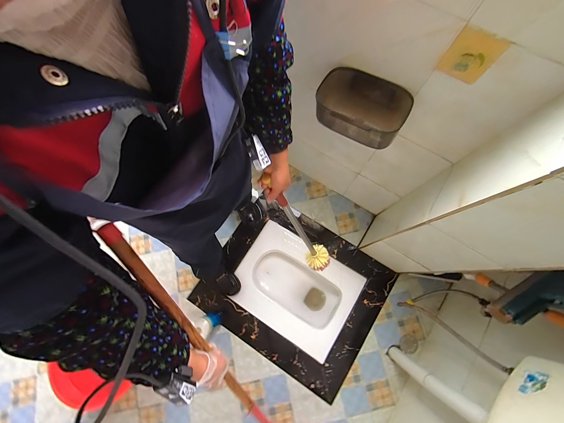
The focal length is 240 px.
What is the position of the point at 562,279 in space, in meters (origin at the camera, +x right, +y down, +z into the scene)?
(0.674, 0.164, 0.582)

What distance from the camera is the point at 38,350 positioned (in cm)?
24.7

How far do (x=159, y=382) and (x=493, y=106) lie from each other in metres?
0.77

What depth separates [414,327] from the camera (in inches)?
42.17

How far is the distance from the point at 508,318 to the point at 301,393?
80.9cm

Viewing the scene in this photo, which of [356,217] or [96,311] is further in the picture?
[356,217]

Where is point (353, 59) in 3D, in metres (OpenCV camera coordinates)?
(0.168, -0.359, 0.572)

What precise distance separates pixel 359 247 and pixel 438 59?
2.724ft

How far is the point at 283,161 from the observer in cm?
51.5

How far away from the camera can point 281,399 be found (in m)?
1.01

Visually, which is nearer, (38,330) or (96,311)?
(38,330)

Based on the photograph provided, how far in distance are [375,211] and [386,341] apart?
22.72 inches

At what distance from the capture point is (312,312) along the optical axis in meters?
1.23

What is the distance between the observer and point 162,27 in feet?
0.50

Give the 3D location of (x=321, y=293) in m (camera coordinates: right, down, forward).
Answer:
(0.209, 0.427, 1.263)

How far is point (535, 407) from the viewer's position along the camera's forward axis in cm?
46.1

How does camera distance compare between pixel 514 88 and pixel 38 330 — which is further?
pixel 514 88

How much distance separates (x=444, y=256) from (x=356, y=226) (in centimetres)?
48.5

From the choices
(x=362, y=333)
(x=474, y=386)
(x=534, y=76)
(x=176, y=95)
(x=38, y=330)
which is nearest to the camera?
(x=176, y=95)

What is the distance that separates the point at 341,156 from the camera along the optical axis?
37.41 inches

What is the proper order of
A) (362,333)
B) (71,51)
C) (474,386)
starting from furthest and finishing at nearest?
1. (362,333)
2. (474,386)
3. (71,51)

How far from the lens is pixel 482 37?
0.40 metres

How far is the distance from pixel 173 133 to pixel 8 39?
102 millimetres
